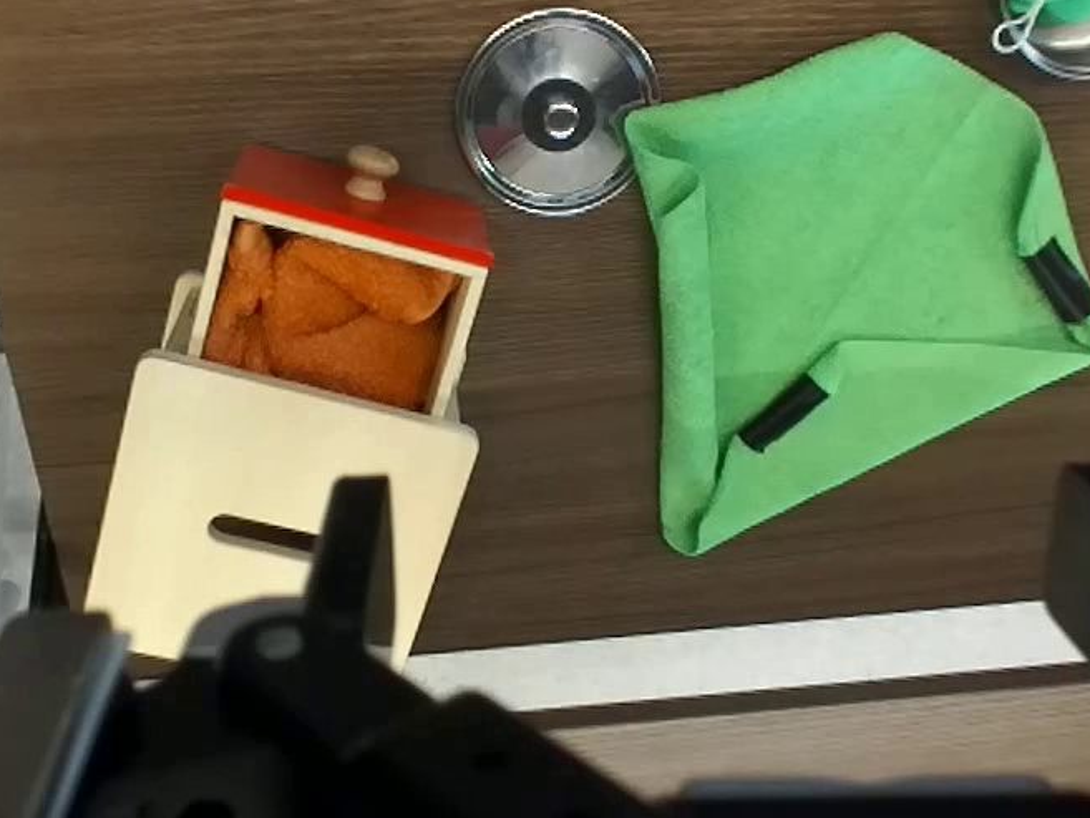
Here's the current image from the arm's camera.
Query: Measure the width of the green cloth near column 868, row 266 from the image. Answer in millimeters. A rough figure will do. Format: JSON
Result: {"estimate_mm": 210}
